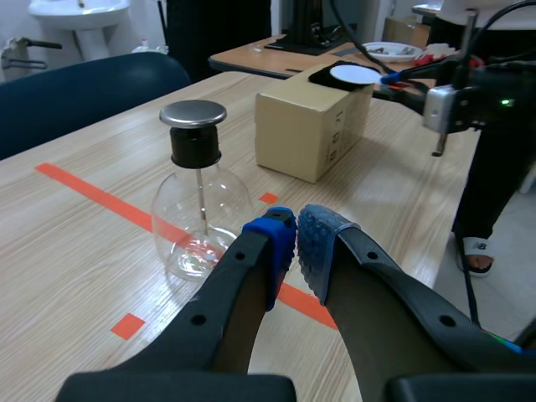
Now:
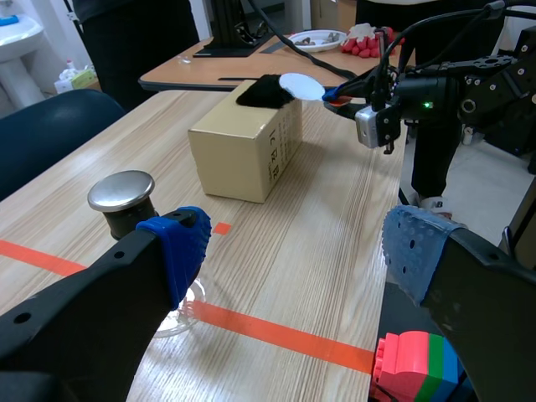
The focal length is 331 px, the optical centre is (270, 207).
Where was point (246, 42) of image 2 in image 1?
[319, 42]
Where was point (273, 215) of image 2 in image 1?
[323, 197]
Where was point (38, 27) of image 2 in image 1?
[124, 3]
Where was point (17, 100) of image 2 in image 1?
hidden
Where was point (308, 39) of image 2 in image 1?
[382, 49]
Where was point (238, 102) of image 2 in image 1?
[310, 79]
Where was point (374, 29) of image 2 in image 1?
[454, 49]
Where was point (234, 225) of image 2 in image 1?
[282, 198]
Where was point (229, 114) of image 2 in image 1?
[300, 87]
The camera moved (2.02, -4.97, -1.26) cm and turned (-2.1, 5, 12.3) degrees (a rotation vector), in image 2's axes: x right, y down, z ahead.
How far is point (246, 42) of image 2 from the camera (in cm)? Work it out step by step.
Match in image 1: (319, 42)
Lens distortion: small
Corrected for the turn = (319, 42) rotated by (2.1, -5, -12.3) degrees = (253, 24)
Disparity in y = 24 - 42 = -18 px
Pixels from centre = 24 - 207 = -183 px
Depth = (focal length * move down - pixels from centre * move ahead) / disparity = (331 * (-4.97) - (-183) * (-1.26)) / (-18) = (-1645.07 - 230.58) / (-18) = -1875.65 / (-18) = 104.2 cm
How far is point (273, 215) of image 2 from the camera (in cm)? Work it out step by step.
Match in image 1: (323, 197)
Lens distortion: small
Corrected for the turn = (323, 197) rotated by (2.1, -5, -12.3) degrees = (289, 177)
Disparity in y = 177 - 215 = -38 px
Pixels from centre = 177 - 207 = -30 px
Depth = (focal length * move down - pixels from centre * move ahead) / disparity = (331 * (-4.97) - (-30) * (-1.26)) / (-38) = (-1645.07 - 37.8) / (-38) = -1682.87 / (-38) = 44.3 cm
